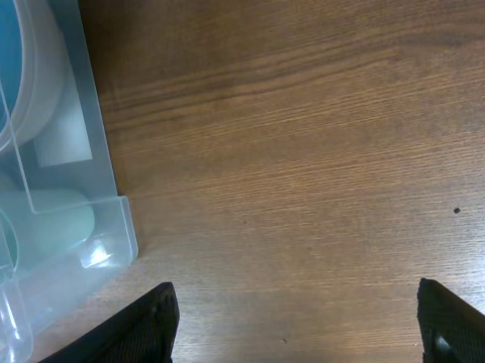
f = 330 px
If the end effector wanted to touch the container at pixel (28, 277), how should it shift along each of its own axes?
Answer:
Left 0.183 meters; down 0.085 meters; forward 0.105 meters
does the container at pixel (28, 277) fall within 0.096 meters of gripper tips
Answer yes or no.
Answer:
No
